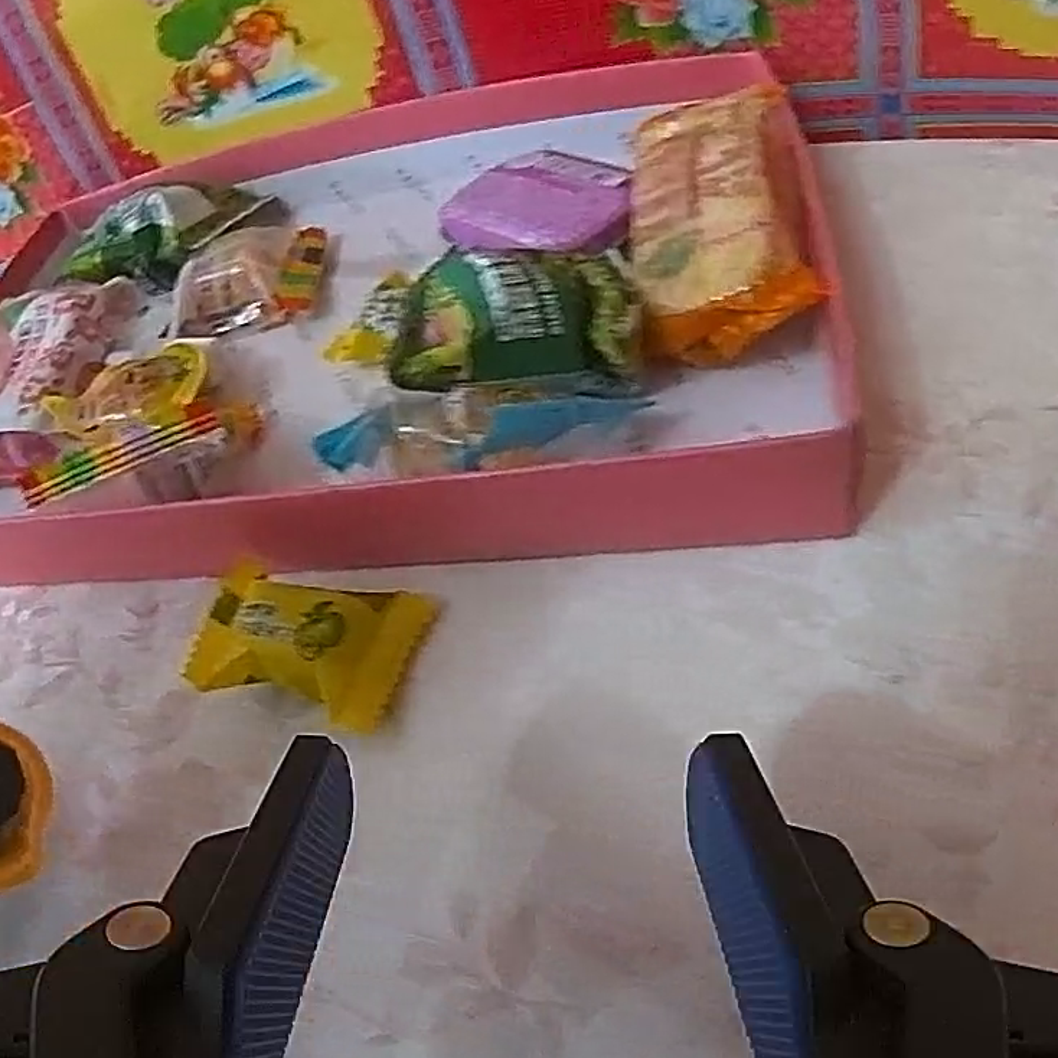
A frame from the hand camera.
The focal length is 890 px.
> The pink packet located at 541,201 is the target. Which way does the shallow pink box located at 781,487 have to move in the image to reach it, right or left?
left
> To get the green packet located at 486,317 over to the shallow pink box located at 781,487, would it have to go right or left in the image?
right
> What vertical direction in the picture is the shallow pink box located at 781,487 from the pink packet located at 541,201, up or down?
down
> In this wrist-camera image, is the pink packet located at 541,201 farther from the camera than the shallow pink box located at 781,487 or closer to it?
farther
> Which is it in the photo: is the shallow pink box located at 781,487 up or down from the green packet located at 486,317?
down
